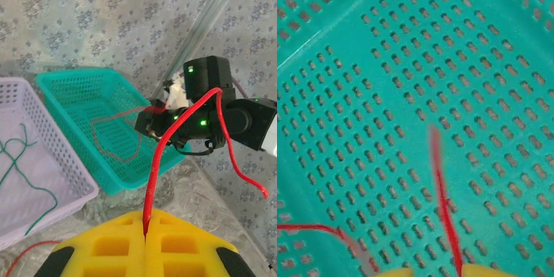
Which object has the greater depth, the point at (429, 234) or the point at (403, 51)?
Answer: The point at (403, 51)
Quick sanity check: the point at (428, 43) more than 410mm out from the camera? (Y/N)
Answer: N
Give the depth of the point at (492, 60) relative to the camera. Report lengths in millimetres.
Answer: 231mm
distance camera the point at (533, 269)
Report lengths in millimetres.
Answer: 196mm
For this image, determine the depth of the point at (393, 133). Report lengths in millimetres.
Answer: 243mm
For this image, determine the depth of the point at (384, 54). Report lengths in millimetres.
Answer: 259mm
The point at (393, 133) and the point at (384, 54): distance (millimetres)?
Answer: 59mm
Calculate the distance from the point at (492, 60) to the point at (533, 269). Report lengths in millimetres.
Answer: 130mm
